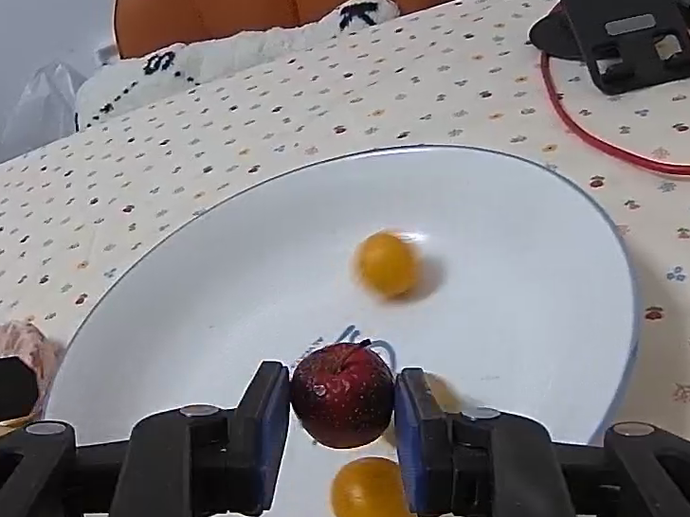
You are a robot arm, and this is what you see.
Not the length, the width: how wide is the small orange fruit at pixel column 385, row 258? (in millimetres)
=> 26 millimetres
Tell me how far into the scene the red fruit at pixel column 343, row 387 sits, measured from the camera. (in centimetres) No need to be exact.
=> 13 centimetres
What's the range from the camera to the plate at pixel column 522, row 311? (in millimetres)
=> 238 millimetres
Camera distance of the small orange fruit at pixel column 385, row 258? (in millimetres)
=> 267 millimetres
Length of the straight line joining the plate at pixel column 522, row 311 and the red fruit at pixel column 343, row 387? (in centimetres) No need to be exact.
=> 12 centimetres
